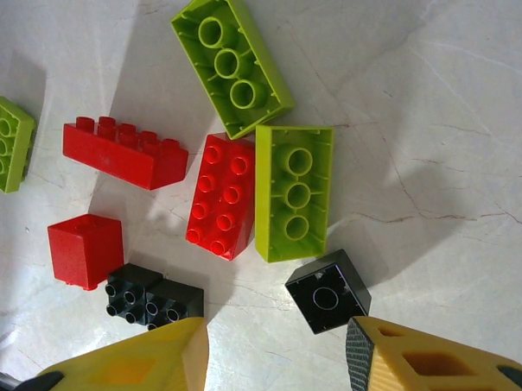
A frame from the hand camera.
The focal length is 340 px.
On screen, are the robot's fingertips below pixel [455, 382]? No.
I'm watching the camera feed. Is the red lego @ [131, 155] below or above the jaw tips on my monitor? Above.
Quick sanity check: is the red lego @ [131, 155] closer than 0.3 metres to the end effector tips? Yes.
